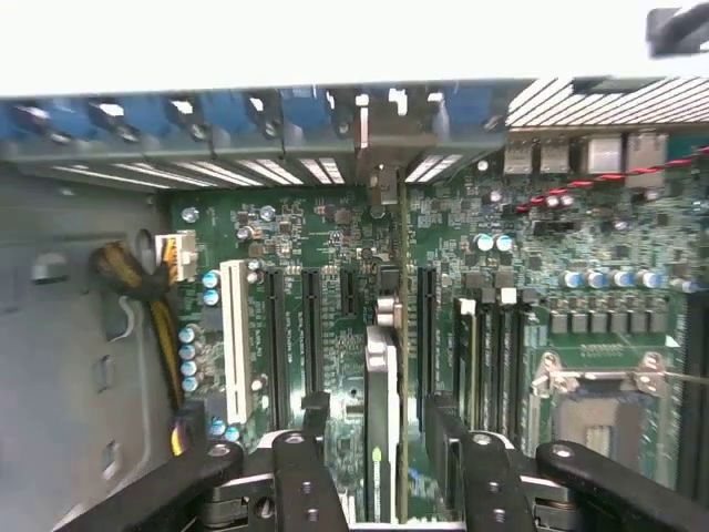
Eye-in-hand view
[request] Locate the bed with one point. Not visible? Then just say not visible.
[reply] not visible
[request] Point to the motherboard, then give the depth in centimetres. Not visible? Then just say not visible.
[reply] (322, 227), 23.5 cm
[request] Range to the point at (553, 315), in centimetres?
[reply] 23.1 cm
